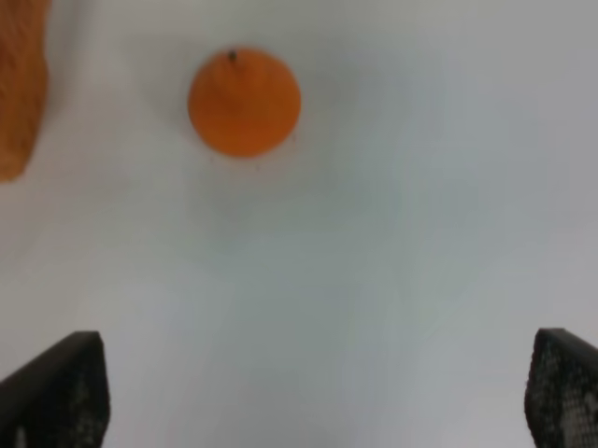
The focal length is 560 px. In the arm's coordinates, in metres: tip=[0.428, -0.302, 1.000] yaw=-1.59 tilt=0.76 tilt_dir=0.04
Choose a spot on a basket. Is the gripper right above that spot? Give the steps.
Basket: at (19, 85)
Going straight down, the gripper lands at: (328, 422)
Offset right in the image: about -0.207 m
Offset up in the image: about 0.221 m
Image right, in the arm's axes = (cos(yaw), sin(yaw)) = (cos(-1.59), sin(-1.59)) = (-0.019, -1.000)
Image up, in the arm's axes = (-sin(yaw), cos(yaw)) = (1.000, -0.019)
Move = offset right * image right + offset up * image up = -0.207 * (-0.019, -1.000) + 0.221 * (1.000, -0.019) = (0.225, 0.203) m
New position = tip + move = (0.428, -0.302) + (0.225, 0.203) = (0.653, -0.099) m
Distance to move = sqrt(0.225^2 + 0.203^2) = 0.303 m
Lined up (within 0.02 m)? 0.303 >= 0.02, so no
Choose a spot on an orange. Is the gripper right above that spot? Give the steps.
Orange: at (245, 101)
Going straight down, the gripper lands at: (328, 422)
Offset right in the image: about -0.051 m
Offset up in the image: about 0.208 m
Image right, in the arm's axes = (cos(yaw), sin(yaw)) = (cos(-1.59), sin(-1.59)) = (-0.019, -1.000)
Image up, in the arm's axes = (-sin(yaw), cos(yaw)) = (1.000, -0.019)
Move = offset right * image right + offset up * image up = -0.051 * (-0.019, -1.000) + 0.208 * (1.000, -0.019) = (0.209, 0.047) m
New position = tip + move = (0.428, -0.302) + (0.209, 0.047) = (0.637, -0.255) m
Distance to move = sqrt(0.209^2 + 0.047^2) = 0.214 m
Lined up (within 0.02 m)? 0.214 >= 0.02, so no
